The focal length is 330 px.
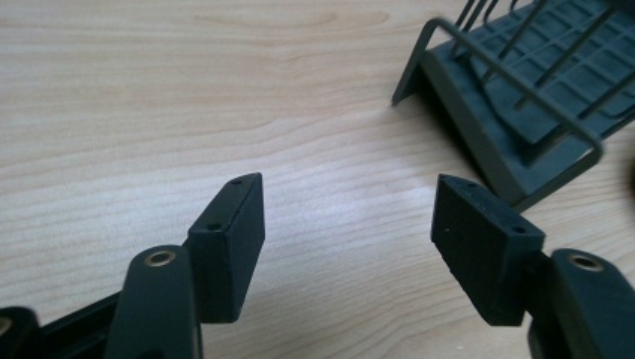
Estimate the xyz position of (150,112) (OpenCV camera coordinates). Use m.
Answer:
(-0.089, -0.036, 0.173)

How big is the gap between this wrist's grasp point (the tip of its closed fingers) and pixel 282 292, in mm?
55

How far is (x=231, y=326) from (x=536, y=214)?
167mm

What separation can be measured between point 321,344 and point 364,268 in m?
0.038

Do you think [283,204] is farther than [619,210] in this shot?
No

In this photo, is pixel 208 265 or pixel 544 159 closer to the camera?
pixel 208 265

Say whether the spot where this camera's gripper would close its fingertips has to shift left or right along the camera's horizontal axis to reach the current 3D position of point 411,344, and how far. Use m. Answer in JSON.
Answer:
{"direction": "right", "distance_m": 0.030}

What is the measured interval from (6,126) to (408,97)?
0.711ft

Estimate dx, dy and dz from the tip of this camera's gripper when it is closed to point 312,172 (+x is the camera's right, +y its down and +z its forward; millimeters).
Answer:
(-12, -11, 57)

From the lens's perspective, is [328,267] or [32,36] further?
[32,36]

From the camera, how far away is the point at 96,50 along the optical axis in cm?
18.8

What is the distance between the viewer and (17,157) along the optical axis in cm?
14.9

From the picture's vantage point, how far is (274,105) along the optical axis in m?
0.189

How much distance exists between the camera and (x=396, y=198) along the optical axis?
17.2 cm

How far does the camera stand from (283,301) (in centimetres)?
13.8

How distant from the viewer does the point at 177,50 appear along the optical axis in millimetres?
198

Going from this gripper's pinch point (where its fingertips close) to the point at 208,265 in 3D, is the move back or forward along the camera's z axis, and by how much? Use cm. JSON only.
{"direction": "back", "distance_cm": 4.3}

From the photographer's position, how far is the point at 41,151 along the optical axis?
5.98 inches

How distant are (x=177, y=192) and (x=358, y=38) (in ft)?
0.534

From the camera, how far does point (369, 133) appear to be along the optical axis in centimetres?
19.0

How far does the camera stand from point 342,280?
146mm

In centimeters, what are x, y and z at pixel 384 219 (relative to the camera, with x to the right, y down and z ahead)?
(3.4, 2.0, 16.5)

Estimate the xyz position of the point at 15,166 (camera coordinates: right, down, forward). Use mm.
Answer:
(-137, -6, 147)

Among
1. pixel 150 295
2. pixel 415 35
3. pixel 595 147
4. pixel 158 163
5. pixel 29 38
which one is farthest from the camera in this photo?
pixel 415 35

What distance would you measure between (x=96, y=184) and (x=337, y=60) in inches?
6.15

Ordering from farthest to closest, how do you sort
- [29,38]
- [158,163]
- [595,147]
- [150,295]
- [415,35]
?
[415,35], [29,38], [158,163], [595,147], [150,295]

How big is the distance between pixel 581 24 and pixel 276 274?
23.8cm
